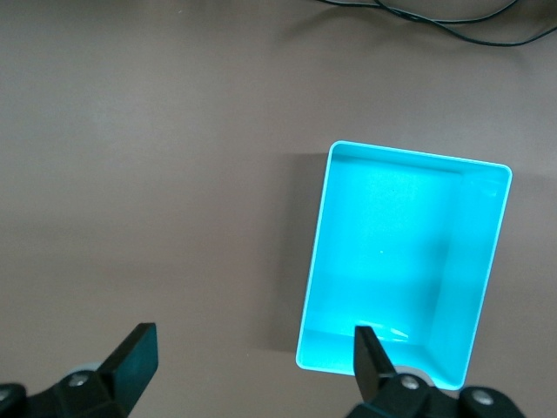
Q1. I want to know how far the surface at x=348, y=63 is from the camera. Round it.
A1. 21 in

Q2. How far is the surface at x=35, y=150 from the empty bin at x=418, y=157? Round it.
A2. 24 in

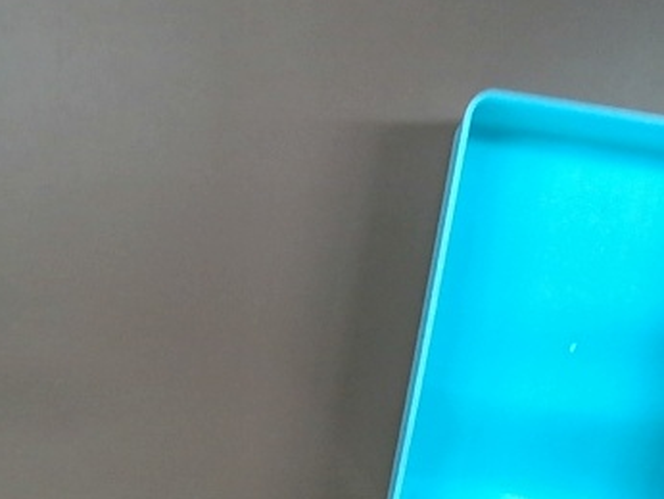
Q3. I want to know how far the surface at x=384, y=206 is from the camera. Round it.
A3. 21 in

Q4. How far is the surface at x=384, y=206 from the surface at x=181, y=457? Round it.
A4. 10 in

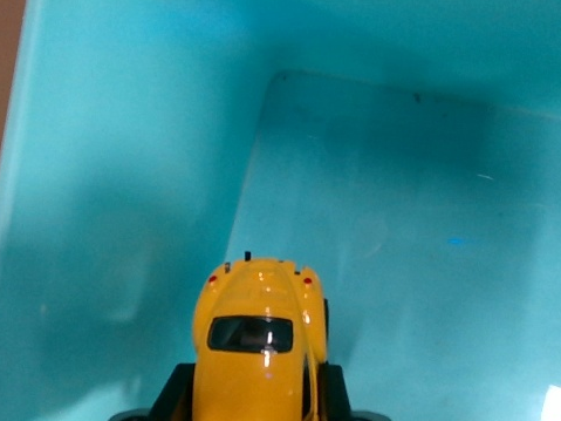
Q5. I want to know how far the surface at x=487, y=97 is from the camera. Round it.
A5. 6 in

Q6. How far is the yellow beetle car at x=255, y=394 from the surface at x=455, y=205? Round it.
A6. 4 in

